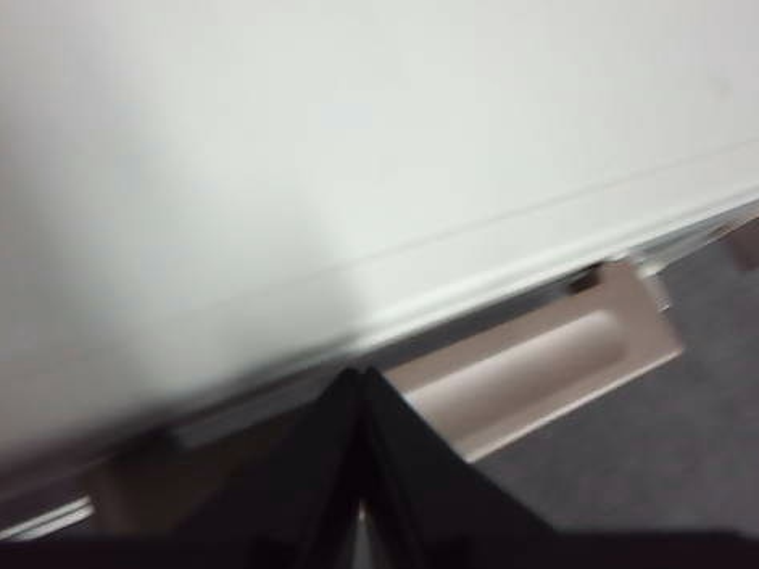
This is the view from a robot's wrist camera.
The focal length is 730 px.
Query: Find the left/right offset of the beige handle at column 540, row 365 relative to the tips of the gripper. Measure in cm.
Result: Probably 3.8 centimeters right.
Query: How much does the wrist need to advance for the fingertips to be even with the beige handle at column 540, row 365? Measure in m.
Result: 0.019 meters ahead.
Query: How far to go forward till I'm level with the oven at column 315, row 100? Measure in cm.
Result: Approximately 2.9 centimeters.
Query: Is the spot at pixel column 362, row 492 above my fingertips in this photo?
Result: No.
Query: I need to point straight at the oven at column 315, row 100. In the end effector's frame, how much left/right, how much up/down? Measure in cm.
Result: The gripper should go 0.8 centimeters left and 4.8 centimeters up.
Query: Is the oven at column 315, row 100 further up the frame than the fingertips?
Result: Yes.
